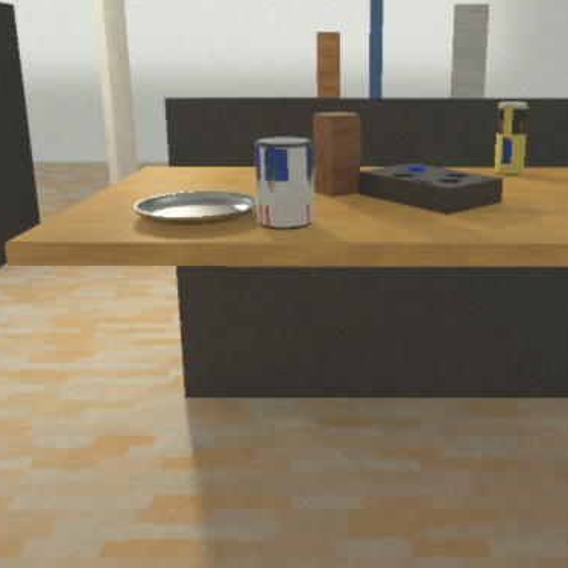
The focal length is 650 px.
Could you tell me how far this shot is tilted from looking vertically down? approximately 71°
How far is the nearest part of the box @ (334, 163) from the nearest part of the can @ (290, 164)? approximately 143 mm
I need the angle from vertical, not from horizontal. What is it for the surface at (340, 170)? approximately 0°
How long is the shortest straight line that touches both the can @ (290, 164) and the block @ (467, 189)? approximately 165 mm
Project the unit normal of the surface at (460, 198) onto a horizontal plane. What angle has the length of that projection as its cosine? approximately 0°
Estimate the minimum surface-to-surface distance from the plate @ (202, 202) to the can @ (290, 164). approximately 14 mm
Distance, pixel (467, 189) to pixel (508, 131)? approximately 320 mm
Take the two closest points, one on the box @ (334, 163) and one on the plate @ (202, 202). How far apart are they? approximately 139 mm
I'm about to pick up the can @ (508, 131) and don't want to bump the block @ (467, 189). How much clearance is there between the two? approximately 197 mm
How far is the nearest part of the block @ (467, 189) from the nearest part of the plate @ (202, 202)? approximately 188 mm
